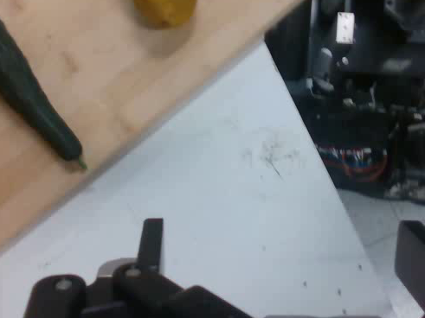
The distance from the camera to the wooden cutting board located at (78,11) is 42.8 cm.
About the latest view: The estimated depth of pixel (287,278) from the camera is 40.6 cm.
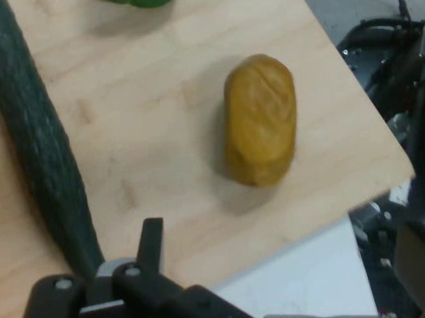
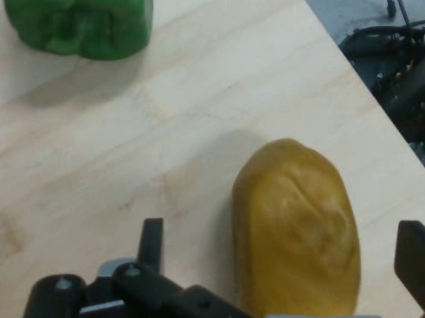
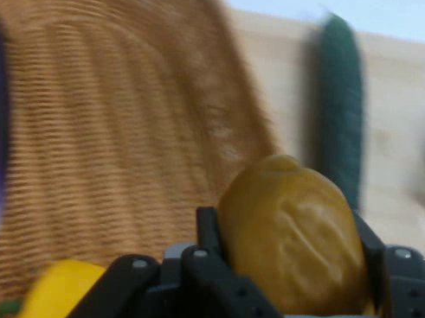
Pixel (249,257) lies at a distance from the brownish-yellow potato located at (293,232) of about 1.4 cm.
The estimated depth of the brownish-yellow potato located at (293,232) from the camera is 14.6 cm.
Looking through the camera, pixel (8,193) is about 38.0 cm away.
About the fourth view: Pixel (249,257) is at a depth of 14.5 cm.
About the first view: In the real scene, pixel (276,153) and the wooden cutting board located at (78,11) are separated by 20.1 cm, point to point.
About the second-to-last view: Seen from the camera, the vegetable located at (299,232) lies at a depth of 20.6 cm.
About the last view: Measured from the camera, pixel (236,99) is 41.4 cm away.
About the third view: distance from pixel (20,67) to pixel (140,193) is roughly 9.0 cm
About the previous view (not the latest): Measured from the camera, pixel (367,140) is 27.5 cm away.
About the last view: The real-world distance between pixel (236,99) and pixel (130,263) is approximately 29.3 cm.
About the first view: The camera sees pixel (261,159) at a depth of 41.9 cm.
